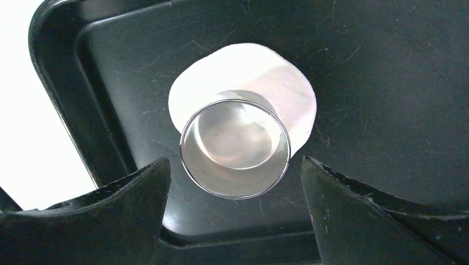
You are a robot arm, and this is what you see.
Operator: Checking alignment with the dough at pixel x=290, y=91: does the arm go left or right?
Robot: right
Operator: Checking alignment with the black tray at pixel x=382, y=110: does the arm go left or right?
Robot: right
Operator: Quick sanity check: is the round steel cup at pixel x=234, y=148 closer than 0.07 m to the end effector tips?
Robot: yes
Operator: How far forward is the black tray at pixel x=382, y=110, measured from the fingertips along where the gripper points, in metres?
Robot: approximately 0.044 m
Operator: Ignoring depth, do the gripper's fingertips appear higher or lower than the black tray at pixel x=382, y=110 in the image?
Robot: lower
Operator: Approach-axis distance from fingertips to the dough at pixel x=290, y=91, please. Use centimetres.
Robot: approximately 4.9 cm
